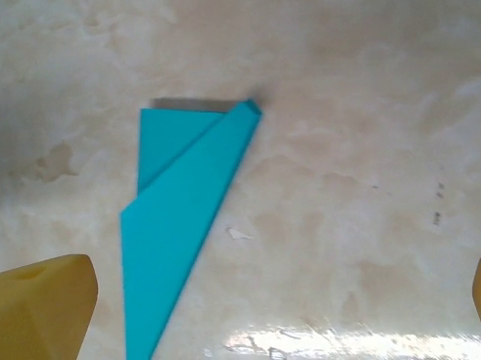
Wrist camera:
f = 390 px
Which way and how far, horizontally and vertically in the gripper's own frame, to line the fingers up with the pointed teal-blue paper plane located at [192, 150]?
left: 54 mm and down: 38 mm
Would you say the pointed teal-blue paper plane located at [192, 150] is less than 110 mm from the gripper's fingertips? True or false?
false
